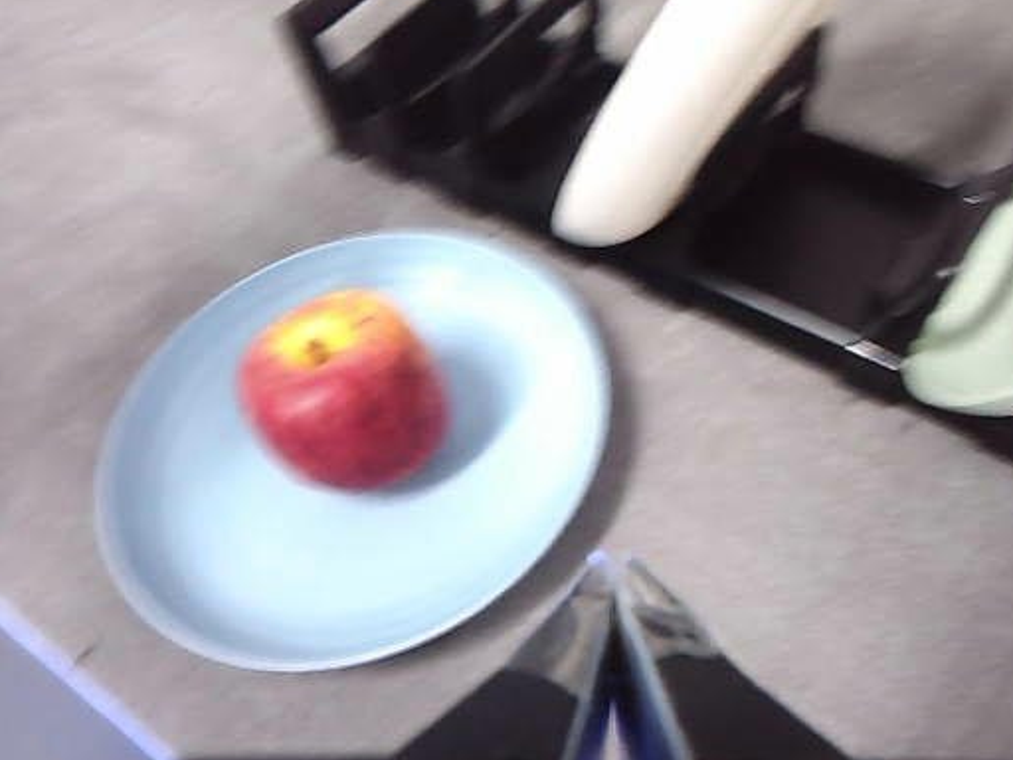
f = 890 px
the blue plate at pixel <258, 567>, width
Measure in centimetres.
20.2 centimetres
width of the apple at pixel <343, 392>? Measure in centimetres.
6.4 centimetres
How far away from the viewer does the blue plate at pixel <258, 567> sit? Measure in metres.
0.343 metres
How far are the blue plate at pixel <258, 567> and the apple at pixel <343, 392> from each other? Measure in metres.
0.087 metres
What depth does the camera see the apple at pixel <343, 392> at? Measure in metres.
0.307 metres
